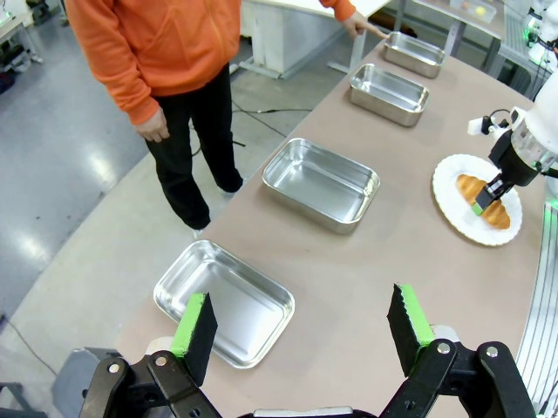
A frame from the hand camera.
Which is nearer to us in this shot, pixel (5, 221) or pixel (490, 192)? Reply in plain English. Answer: Pixel (490, 192) is closer.
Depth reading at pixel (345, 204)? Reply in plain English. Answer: Around 0.6m.
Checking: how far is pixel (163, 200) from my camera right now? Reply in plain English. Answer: 1.7m, roughly.
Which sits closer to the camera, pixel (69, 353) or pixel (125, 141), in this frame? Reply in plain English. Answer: Pretty sure it's pixel (69, 353).
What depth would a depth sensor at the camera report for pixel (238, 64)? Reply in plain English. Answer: It's about 2.3m away.
